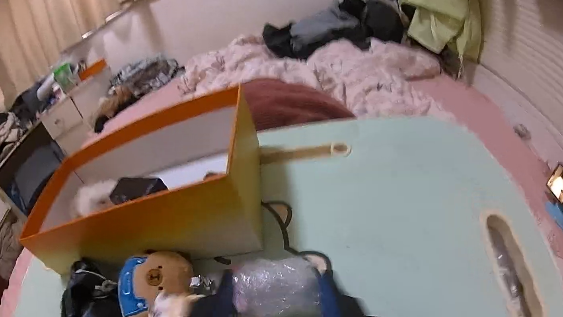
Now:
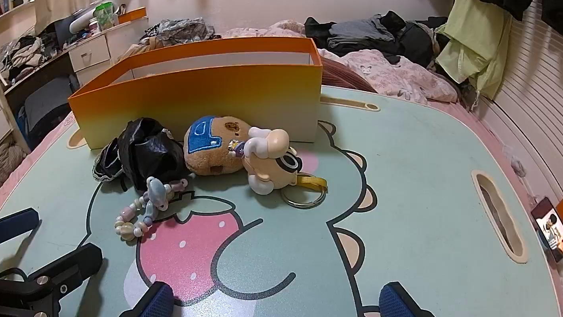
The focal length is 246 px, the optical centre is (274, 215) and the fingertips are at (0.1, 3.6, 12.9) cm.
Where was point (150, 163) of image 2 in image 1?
out of view
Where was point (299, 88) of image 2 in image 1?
[218, 207]
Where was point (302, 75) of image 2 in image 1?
[217, 193]
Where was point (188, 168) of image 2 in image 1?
out of view
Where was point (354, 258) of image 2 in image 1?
out of view
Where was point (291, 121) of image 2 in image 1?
[223, 240]
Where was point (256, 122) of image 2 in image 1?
[187, 249]
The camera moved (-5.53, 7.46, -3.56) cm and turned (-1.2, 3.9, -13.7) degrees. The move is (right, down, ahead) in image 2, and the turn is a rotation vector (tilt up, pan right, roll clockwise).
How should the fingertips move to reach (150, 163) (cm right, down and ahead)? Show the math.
Match in image 1: out of view, so can't triangulate
Estimated depth ≈ 13.1 cm
Right of the camera ≈ -7.4 cm
Down from the camera ≈ -3.1 cm
Offset = (right, down, depth) − fingertips = (-7.4, -3.1, 13.1) − (0.1, 3.6, 12.9) = (-7.5, -6.7, 0.2) cm
Between the fingers? no
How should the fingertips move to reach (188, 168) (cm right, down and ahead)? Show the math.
Match in image 1: out of view, so can't triangulate
Estimated depth ≈ 15.1 cm
Right of the camera ≈ -5.6 cm
Down from the camera ≈ -3.0 cm
Offset = (right, down, depth) − fingertips = (-5.6, -3.0, 15.1) − (0.1, 3.6, 12.9) = (-5.7, -6.6, 2.2) cm
Between the fingers? no
